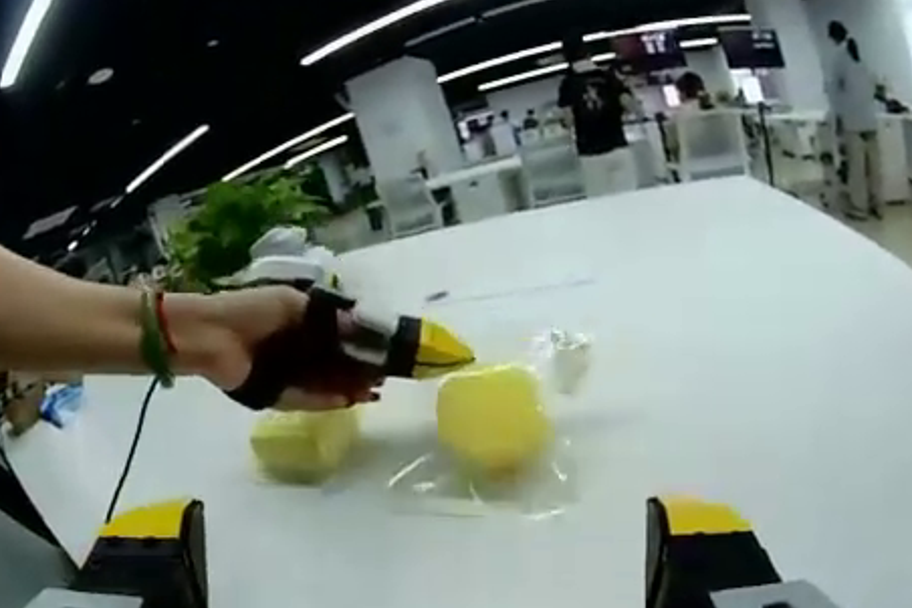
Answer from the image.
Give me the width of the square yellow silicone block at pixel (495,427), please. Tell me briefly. Around 7.2cm, I'd say.
